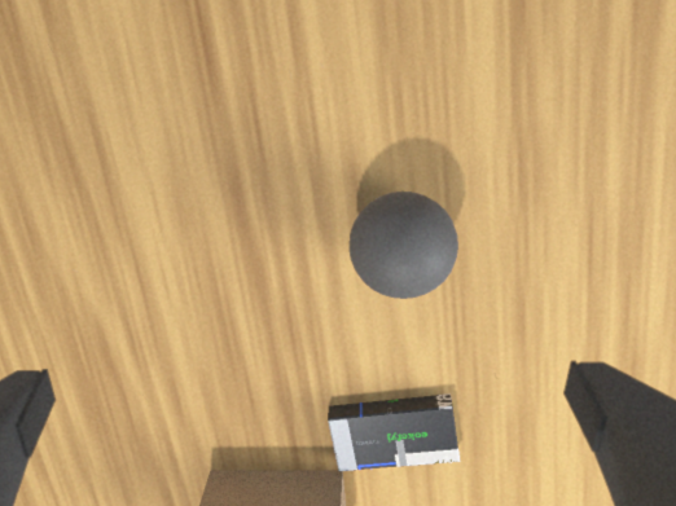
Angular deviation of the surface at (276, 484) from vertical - 0 deg
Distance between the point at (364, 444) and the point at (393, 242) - 0.120 m
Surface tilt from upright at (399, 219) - 40 deg
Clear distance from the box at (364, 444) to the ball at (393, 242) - 0.066 m
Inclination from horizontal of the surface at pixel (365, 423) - 1 deg
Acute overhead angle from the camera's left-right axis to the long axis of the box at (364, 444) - 10 deg
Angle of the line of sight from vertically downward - 23 deg
